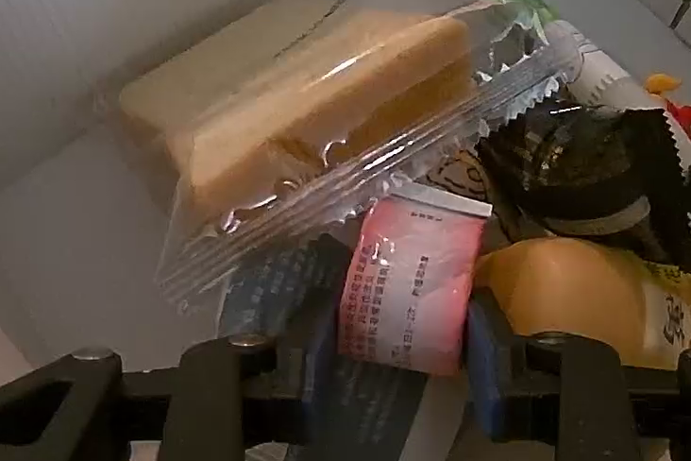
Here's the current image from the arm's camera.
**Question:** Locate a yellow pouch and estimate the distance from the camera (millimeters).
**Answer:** (583, 312), 151 mm

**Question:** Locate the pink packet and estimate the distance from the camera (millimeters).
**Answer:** (408, 297), 144 mm

